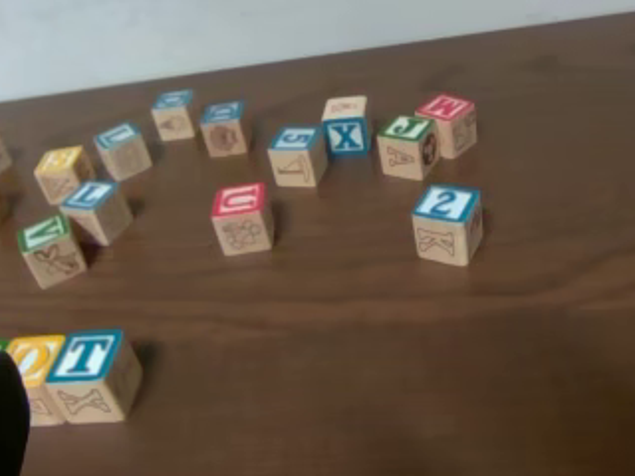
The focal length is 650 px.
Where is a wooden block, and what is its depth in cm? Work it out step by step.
Position in the image: (447, 221)
Opposite edges: (447, 187), (447, 262)
Apparent size = 262 − 187 = 75 px
Real size ≈ 4.1 cm
Depth = focal length × real size ÷ apparent size = 650 × 4.1 ÷ 75 = 35.5 cm
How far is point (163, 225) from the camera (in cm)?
43.3
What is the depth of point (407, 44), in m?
0.611
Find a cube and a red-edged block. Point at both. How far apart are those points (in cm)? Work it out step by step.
Cube: pixel (298, 149), depth ≈ 42.4 cm
Red-edged block: pixel (241, 199), depth ≈ 38.7 cm
Difference in the image plane ≈ 4.4 cm
Depth difference = 42.4 − 38.7 = 3.7 cm
Straight-line distance = √(difference in the image plane² + depth difference²) = √(4.4² + 3.7²) = 5.7 cm
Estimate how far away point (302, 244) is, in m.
0.387
